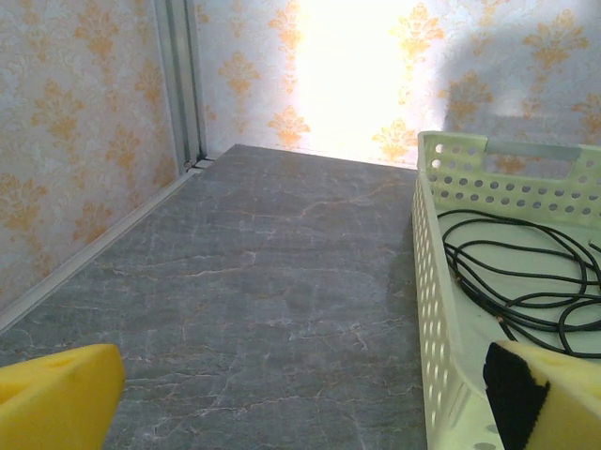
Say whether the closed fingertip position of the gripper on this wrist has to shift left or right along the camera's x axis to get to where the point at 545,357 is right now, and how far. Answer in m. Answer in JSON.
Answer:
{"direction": "right", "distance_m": 0.053}

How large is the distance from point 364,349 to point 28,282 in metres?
0.308

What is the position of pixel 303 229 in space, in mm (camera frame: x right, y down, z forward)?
(7, 3, 354)

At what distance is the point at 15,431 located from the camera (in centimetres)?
6.3

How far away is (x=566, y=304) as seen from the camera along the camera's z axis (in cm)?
27.2

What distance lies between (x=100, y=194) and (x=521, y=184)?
1.439 ft

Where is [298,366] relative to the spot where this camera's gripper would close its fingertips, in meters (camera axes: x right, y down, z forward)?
(0.000, 0.051, 0.132)

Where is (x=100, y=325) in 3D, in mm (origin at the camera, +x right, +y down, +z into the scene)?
(-132, 67, 247)

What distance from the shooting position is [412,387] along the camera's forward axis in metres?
0.216

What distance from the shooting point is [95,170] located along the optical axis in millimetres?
394

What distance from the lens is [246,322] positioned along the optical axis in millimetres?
254

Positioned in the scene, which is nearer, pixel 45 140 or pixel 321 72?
pixel 45 140

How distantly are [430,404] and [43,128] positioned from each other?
14.61 inches

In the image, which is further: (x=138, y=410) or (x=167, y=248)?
(x=167, y=248)

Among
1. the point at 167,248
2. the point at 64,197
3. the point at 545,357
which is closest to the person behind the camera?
the point at 545,357

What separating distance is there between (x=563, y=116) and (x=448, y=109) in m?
0.123

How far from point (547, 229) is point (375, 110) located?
0.235 metres

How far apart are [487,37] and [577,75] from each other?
0.336ft

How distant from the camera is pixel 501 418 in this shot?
8.6 centimetres

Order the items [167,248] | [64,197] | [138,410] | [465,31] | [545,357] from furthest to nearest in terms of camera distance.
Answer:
[465,31] > [64,197] > [167,248] > [138,410] > [545,357]

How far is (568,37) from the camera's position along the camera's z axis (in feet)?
1.235

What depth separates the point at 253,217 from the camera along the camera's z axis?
37.1 cm

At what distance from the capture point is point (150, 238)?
0.333 meters

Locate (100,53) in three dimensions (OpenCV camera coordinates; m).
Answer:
(-0.199, -0.176, 0.373)

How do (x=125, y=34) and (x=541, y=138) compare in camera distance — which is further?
(x=541, y=138)

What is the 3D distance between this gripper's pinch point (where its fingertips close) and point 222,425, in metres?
0.129

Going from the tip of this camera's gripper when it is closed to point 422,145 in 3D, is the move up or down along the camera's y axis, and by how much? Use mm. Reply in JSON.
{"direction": "up", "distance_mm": 106}
